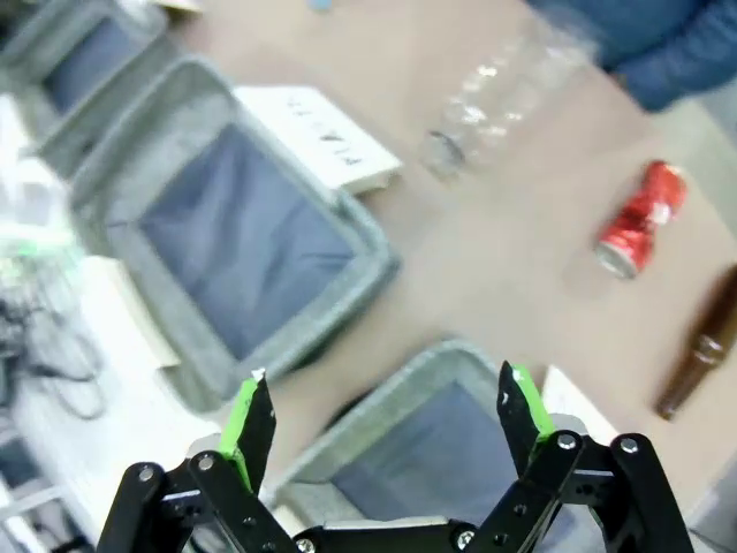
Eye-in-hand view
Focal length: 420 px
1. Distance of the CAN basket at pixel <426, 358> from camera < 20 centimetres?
nope
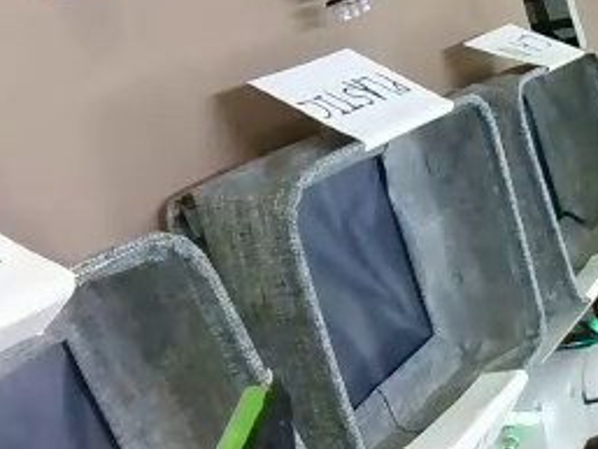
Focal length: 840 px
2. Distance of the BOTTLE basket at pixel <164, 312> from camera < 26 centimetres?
nope
